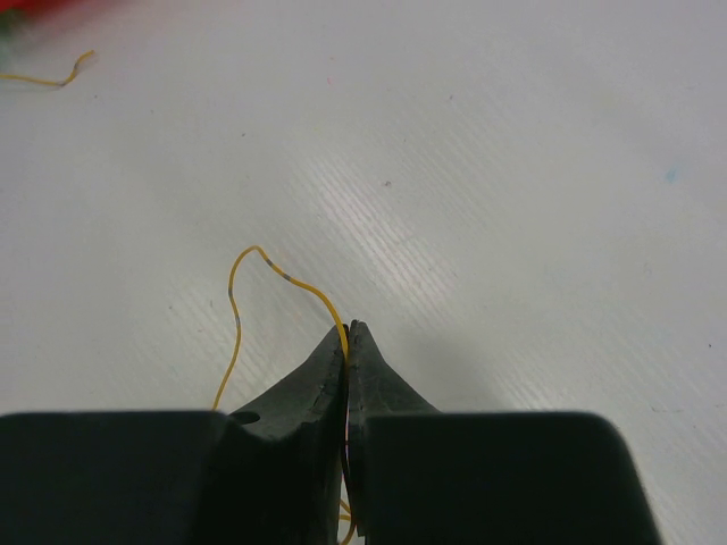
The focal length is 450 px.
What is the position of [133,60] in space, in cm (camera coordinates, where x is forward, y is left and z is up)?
(23.4, 12.3, 11.3)

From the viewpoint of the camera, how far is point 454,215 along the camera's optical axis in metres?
0.201

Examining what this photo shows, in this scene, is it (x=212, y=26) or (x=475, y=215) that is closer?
(x=475, y=215)

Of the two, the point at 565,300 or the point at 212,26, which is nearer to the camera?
the point at 565,300

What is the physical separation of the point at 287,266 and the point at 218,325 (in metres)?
0.042

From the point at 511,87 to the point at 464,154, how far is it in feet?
0.128

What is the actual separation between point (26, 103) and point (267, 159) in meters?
0.142

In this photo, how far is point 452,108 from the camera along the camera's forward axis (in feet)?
0.683

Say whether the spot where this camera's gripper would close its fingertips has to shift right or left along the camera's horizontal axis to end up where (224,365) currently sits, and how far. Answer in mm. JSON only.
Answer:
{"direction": "left", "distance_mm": 59}

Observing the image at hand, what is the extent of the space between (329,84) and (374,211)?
0.069 meters

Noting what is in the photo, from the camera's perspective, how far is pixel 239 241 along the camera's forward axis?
0.212m

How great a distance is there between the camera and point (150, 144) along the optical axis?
0.225 metres

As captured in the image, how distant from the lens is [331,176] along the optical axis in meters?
0.211

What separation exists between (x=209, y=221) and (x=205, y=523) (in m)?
0.200

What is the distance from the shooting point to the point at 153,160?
224 mm

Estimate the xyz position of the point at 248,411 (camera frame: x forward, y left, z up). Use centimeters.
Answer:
(7.8, 2.0, -2.4)

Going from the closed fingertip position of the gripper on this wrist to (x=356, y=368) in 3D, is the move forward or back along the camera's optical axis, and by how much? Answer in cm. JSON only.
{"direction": "back", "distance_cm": 4.8}

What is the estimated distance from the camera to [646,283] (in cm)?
18.6

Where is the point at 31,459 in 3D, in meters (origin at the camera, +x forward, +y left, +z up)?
(0.032, 0.024, -0.013)

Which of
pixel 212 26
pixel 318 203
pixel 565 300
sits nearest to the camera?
pixel 565 300

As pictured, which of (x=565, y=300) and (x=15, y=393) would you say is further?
(x=15, y=393)

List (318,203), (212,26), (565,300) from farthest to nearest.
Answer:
1. (212,26)
2. (318,203)
3. (565,300)

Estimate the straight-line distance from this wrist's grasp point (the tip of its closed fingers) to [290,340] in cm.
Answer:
6.0

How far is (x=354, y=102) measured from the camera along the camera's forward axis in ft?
0.705

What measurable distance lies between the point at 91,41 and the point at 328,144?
0.148m

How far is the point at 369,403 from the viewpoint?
0.082 meters

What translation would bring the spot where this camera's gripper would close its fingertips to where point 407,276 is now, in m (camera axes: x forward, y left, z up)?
(0.050, -0.024, 0.019)
